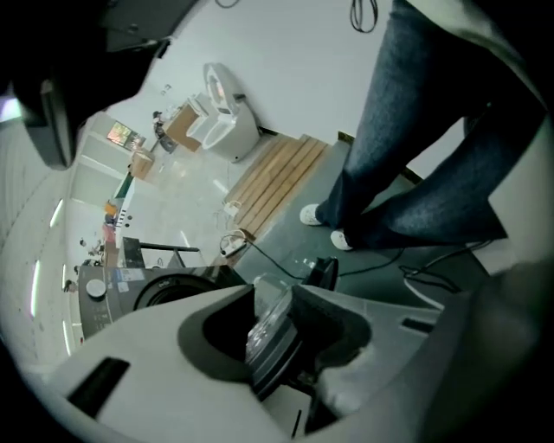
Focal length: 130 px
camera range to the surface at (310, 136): 1.02 m
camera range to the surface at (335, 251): 0.67 m
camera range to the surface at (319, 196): 0.78 m
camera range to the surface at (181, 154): 2.21 m
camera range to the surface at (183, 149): 2.24 m
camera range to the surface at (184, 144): 1.79 m
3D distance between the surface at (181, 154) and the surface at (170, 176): 0.51 m
